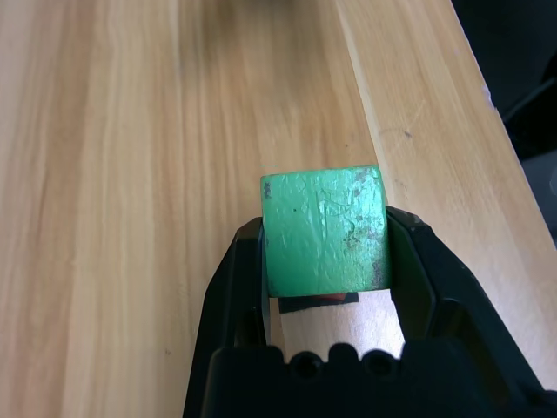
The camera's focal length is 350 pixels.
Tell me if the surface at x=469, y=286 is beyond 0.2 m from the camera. No.
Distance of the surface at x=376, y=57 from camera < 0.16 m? No.
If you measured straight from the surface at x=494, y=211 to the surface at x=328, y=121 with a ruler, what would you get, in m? As the crow flies, the surface at x=494, y=211 to the surface at x=328, y=121 is 0.127 m.
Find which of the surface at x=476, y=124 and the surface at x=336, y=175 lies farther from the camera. As for the surface at x=476, y=124 and the surface at x=336, y=175, the farther away is the surface at x=476, y=124.
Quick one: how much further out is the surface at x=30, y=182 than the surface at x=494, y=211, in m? Along the viewing axis, the surface at x=30, y=182 lies beyond the surface at x=494, y=211 by 0.039 m.
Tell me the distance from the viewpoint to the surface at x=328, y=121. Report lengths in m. The z-distance from the camera to the surface at x=328, y=121 is 0.255 m.
